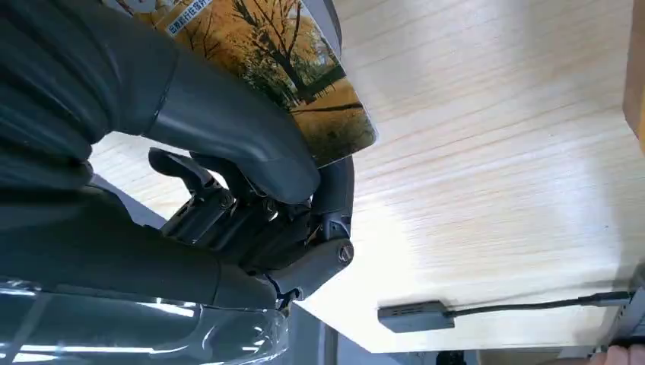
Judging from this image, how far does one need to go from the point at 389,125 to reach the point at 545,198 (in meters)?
0.11

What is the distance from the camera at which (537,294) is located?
30.6cm

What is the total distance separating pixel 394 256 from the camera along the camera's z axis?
0.26m

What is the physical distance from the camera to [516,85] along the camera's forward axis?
0.12 meters

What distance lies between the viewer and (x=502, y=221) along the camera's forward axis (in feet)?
0.67

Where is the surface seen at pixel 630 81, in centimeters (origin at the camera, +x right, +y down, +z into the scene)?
(11.1, -3.7, 11.8)

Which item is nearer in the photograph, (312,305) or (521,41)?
(521,41)

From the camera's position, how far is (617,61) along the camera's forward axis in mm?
113

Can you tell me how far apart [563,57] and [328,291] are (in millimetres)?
291

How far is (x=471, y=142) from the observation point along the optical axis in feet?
0.49

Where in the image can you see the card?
[304,84]

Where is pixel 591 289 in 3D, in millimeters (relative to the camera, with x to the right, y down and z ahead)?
(236, 92, 286)

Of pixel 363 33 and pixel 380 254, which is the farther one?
pixel 380 254

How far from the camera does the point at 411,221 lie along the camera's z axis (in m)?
0.21

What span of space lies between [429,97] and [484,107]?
0.02m

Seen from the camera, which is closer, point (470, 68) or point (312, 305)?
point (470, 68)

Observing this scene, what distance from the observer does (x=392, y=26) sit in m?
0.11

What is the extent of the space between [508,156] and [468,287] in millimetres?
190
